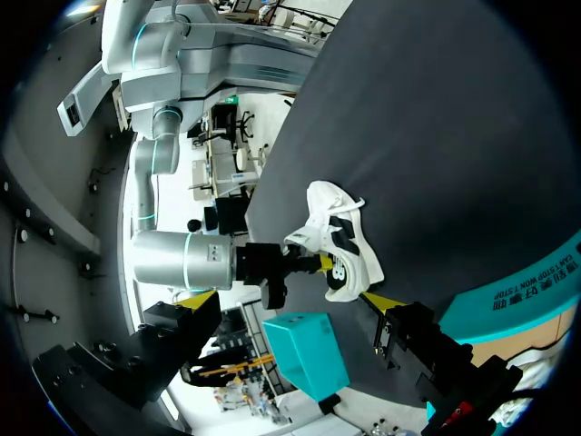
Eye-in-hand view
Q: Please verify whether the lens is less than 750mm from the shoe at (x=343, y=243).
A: Yep
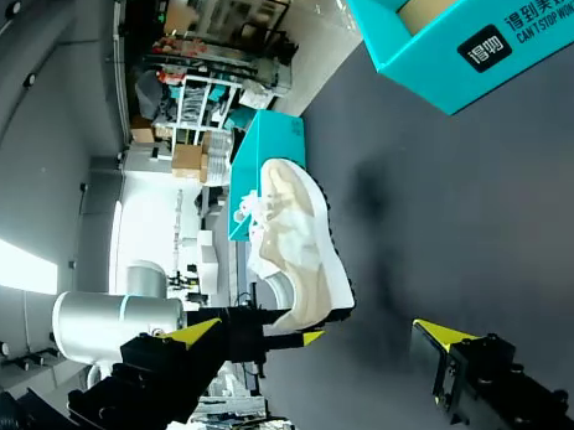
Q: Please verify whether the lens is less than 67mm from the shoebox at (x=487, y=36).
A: Nope
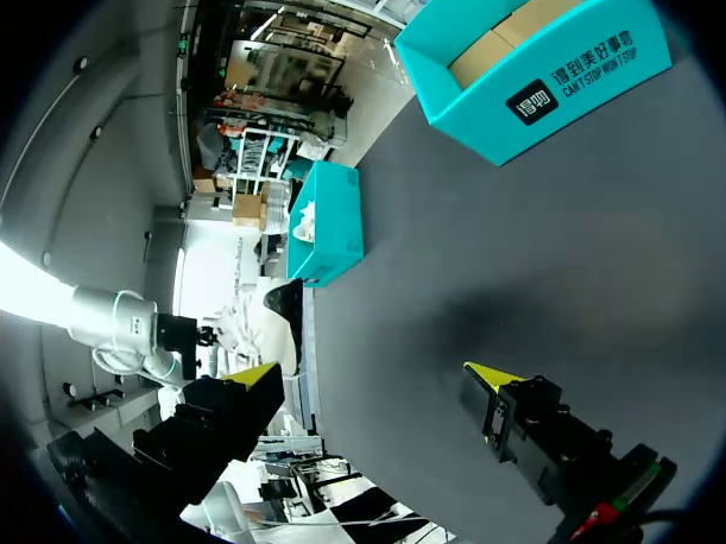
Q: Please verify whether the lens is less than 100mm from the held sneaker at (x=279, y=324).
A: Nope
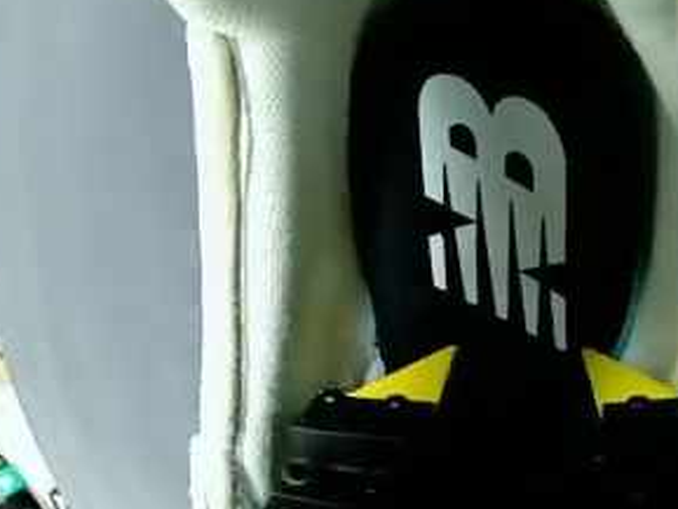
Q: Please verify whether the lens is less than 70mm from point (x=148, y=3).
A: Nope
